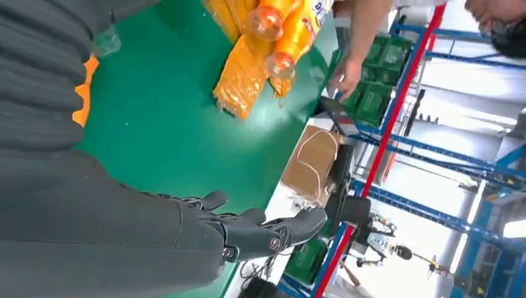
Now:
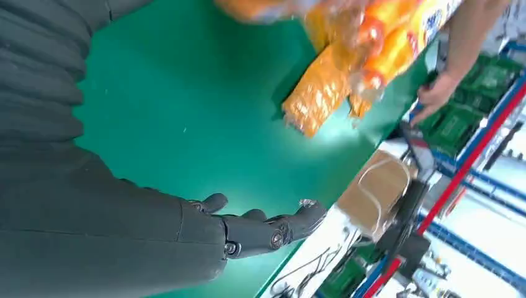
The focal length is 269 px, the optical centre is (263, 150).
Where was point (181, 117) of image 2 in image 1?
[122, 111]
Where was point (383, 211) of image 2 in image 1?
[321, 177]
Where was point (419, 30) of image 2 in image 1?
[310, 15]
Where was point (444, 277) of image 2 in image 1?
[392, 234]
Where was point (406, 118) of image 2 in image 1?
[325, 95]
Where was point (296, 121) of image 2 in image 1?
[228, 106]
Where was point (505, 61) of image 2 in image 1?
[398, 39]
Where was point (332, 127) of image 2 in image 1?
[262, 108]
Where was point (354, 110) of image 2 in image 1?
[277, 91]
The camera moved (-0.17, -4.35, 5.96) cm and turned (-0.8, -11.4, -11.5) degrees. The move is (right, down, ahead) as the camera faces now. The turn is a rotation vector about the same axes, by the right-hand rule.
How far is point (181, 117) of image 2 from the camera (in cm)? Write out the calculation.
Same point in image 1: (122, 111)
Lens distortion: small
Corrected for the turn = (122, 111) rotated by (0.8, 11.4, 11.5) degrees = (194, 90)
Disparity in y = 90 - 117 = -27 px
Pixels from centre = 90 - 150 = -60 px
Depth = (focal length * move down - pixels from centre * move ahead) / disparity = (269 * (-4.35) - (-60) * 5.96) / (-27) = (-1170.15 - (-357.6)) / (-27) = -812.55 / (-27) = 30.1 cm
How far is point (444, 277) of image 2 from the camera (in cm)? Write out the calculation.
Same point in image 1: (392, 234)
Lens distortion: small
Corrected for the turn = (392, 234) rotated by (0.8, 11.4, 11.5) degrees = (442, 272)
Disparity in y = 272 - 277 = -5 px, too small to triangulate
Depth ≈ 359.5 cm
